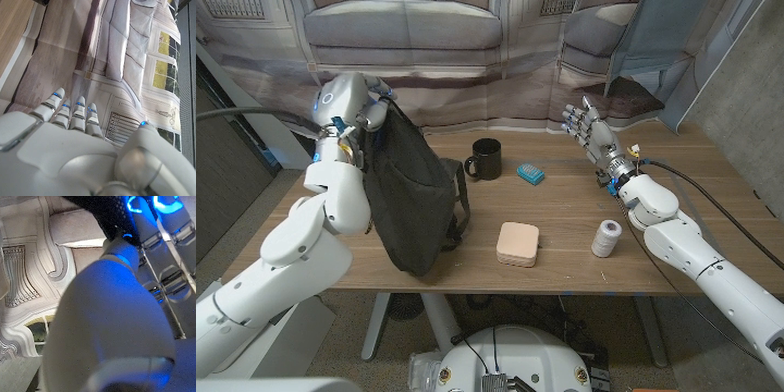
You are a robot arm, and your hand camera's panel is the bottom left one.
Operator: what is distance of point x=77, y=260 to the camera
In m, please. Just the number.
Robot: 0.578
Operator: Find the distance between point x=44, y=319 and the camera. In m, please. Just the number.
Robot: 0.784
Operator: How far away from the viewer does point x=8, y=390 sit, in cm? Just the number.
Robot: 141.3
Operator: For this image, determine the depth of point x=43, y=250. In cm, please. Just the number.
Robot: 53.8
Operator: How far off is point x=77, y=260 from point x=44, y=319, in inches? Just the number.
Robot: 12.8
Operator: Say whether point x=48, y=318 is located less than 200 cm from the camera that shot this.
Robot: yes
